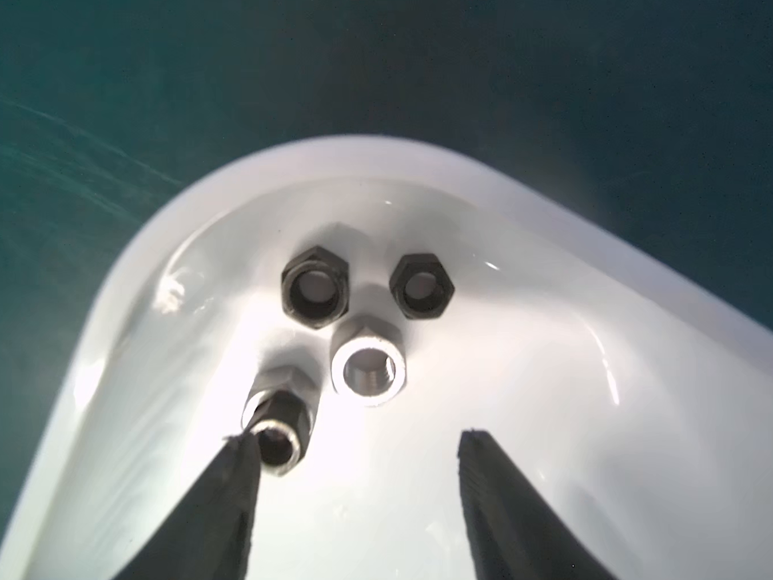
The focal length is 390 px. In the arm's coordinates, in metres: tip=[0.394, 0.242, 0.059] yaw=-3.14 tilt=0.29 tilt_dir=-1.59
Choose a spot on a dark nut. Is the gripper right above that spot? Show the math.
Dark nut: pixel (278, 435)
Going straight down, the gripper lands at: (363, 412)
Gap right in the picture ≈ -0.025 m
Gap up in the picture ≈ -0.002 m
Picture right, in the arm's axes = (cos(yaw), sin(yaw)) = (cos(-3.14), sin(-3.14)) = (-1.000, -0.002)
Picture up, in the arm's axes = (-sin(yaw), cos(yaw)) = (0.002, -1.000)
Move = gap right · picture right + gap up · picture up = -0.025 · (-1.000, -0.002) + (-0.002) · (0.002, -1.000) = (0.025, 0.002) m
Target = tip + move = (0.394, 0.242) + (0.025, 0.002) = (0.419, 0.244) m
Length of the move = √(0.025² + 0.002²) = 0.025 m
Lined up (within 0.02 m)? 0.025 ≥ 0.02, so no
